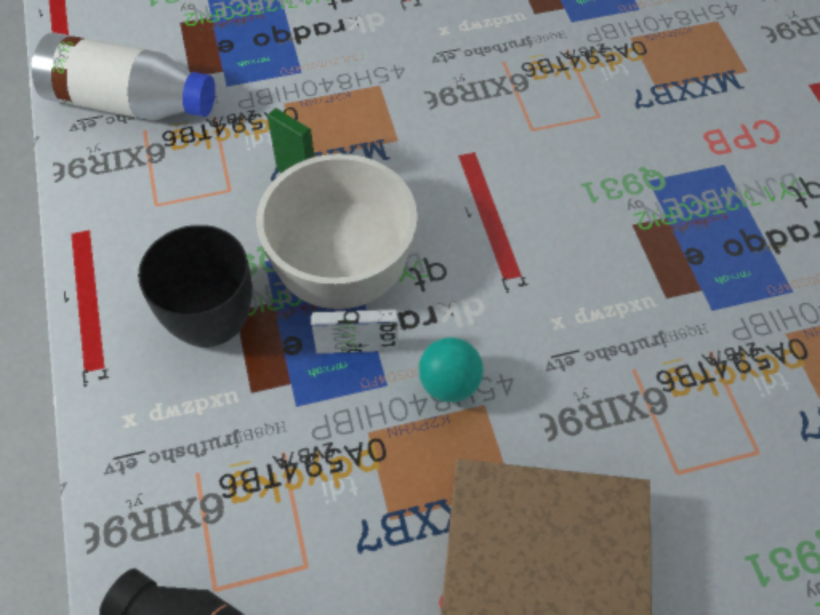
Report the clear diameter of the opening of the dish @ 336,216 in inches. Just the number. 3.7
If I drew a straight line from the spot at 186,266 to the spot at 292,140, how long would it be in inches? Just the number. 4.3
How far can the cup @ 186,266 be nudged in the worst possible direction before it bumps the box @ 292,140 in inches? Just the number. 3.3
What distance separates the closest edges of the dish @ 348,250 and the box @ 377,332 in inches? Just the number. 0.7
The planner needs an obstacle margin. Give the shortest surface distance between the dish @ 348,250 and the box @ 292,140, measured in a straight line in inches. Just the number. 0.2
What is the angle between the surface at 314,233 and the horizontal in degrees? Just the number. 0
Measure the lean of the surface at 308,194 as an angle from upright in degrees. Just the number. 11
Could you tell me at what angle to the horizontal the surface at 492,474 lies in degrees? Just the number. 0
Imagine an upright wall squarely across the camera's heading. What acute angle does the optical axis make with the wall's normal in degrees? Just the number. 59
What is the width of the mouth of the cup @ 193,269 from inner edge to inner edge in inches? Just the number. 2.5
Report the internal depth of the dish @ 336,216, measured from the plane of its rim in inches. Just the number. 1.5
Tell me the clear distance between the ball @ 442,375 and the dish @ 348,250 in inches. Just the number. 2.1
